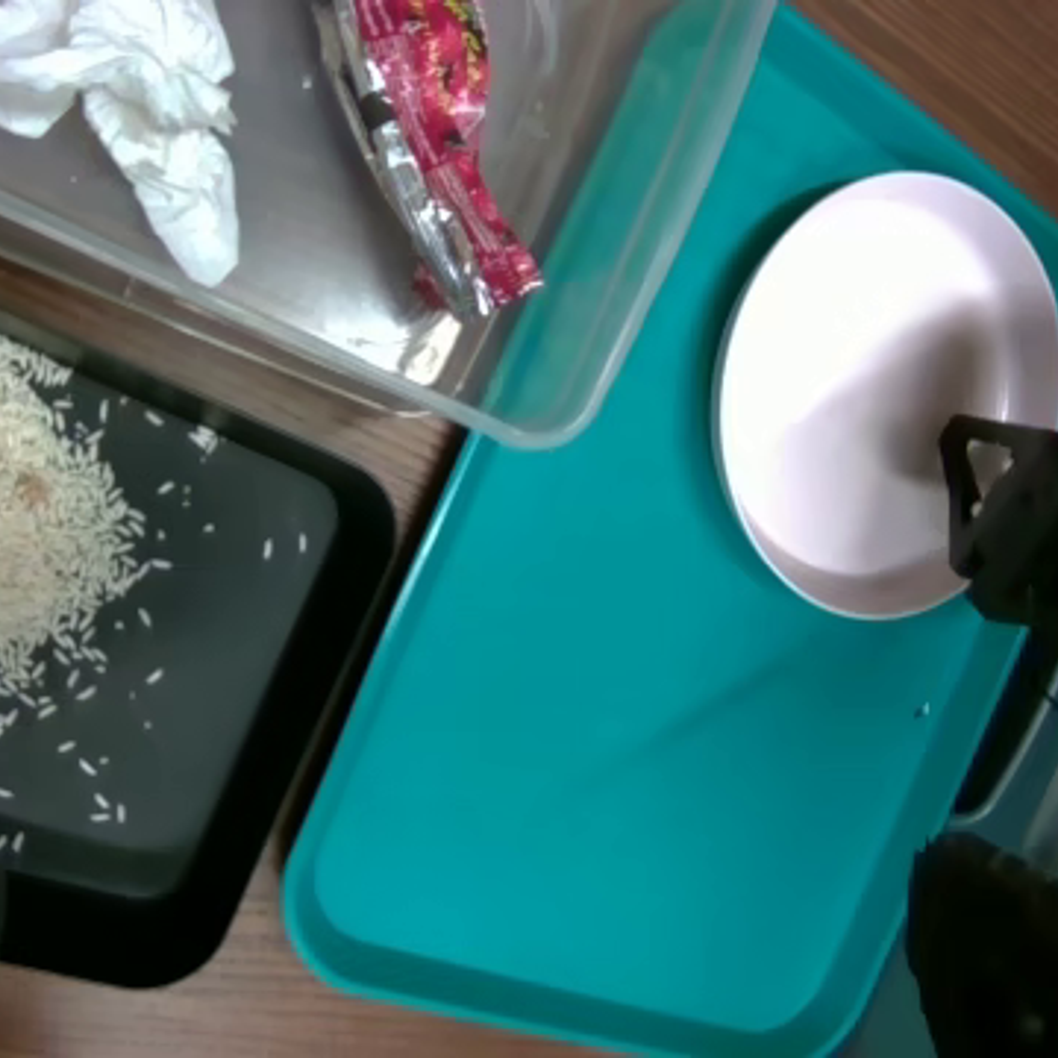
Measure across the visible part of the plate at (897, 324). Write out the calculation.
Physical span ≈ 18.2 cm
Edge pixels: (776, 574), (990, 203)
Apparent span = √((990 - 776)² + (574 - 203)²) = 428 px
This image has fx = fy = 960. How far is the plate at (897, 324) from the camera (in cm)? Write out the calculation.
Distance from the camera = focal length · physical span / apparent span = 960 · 18.2 / 428 = 40.8 cm
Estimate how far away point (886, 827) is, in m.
0.46
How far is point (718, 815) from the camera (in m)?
0.42
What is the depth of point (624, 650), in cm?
39.4
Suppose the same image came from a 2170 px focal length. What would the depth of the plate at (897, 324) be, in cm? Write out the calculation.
Distance from the camera = focal length · physical span / apparent span = 2170 · 18.2 / 428 = 92.3 cm
